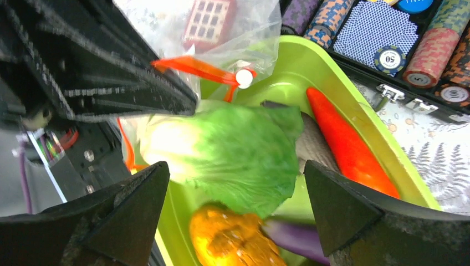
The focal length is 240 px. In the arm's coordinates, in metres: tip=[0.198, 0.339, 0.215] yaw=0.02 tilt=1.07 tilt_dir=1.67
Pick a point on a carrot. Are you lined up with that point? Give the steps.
Carrot: pixel (359, 166)
Spot straight below the gripper: (245, 169)
Error right in the image ~ 0.120 m
Error up in the image ~ 0.007 m
Image right, in the arm's axes = (cos(yaw), sin(yaw)) = (cos(0.02), sin(0.02)) = (1.000, 0.020)
Image up, in the arm's axes = (-sin(yaw), cos(yaw)) = (-0.020, 1.000)
Move = error right * image right + error up * image up = 0.120 * (1.000, 0.020) + 0.007 * (-0.020, 1.000) = (0.120, 0.009) m
New position = tip + move = (0.198, 0.339) + (0.120, 0.009) = (0.318, 0.348) m
Distance to move = sqrt(0.120**2 + 0.009**2) = 0.120 m
Lined up (within 0.02 m)? 0.120 >= 0.02, so no
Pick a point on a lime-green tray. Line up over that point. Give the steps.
Lime-green tray: pixel (307, 68)
Spot straight below the gripper: (245, 169)
Error right in the image ~ 0.071 m
Error up in the image ~ 0.133 m
Image right, in the arm's axes = (cos(yaw), sin(yaw)) = (cos(0.02), sin(0.02)) = (1.000, 0.020)
Image up, in the arm's axes = (-sin(yaw), cos(yaw)) = (-0.020, 1.000)
Move = error right * image right + error up * image up = 0.071 * (1.000, 0.020) + 0.133 * (-0.020, 1.000) = (0.068, 0.134) m
New position = tip + move = (0.198, 0.339) + (0.068, 0.134) = (0.266, 0.473) m
Distance to move = sqrt(0.068**2 + 0.134**2) = 0.150 m
Lined up already (within 0.02 m)? 0.150 >= 0.02, so no
